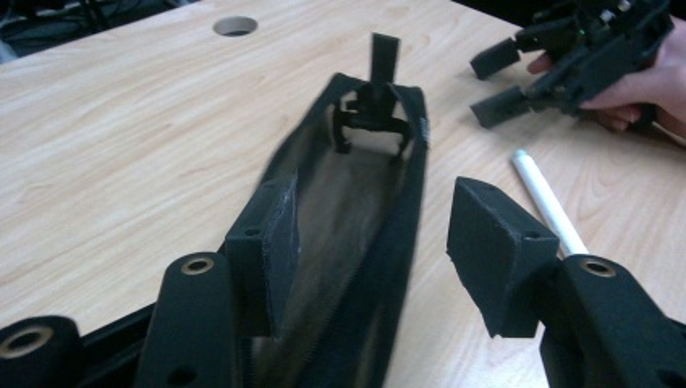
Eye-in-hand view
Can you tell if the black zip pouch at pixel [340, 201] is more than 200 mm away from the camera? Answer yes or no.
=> yes
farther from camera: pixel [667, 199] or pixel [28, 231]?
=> pixel [667, 199]
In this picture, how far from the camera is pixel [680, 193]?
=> 261 mm
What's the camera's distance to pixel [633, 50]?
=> 237 mm
